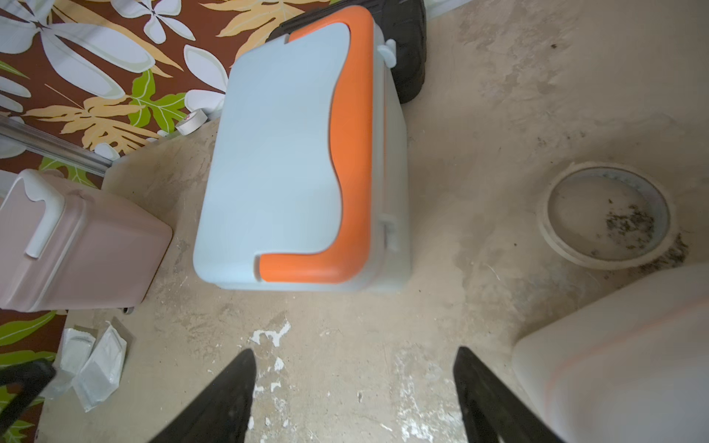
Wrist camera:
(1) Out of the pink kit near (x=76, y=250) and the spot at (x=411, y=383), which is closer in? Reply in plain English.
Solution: Between the pink kit near (x=76, y=250) and the spot at (x=411, y=383), the one that comes first in depth is the spot at (x=411, y=383).
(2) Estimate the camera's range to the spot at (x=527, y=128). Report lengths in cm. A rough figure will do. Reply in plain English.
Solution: In this image, the depth of the spot at (x=527, y=128) is roughly 27 cm.
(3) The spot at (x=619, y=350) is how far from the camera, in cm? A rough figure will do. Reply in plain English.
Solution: Measured from the camera, the spot at (x=619, y=350) is 11 cm away.
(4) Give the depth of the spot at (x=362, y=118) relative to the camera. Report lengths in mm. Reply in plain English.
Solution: Seen from the camera, the spot at (x=362, y=118) lies at a depth of 171 mm.
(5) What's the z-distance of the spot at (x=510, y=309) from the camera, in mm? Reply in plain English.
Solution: The camera is separated from the spot at (x=510, y=309) by 237 mm.
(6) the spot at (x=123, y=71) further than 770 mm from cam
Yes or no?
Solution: no
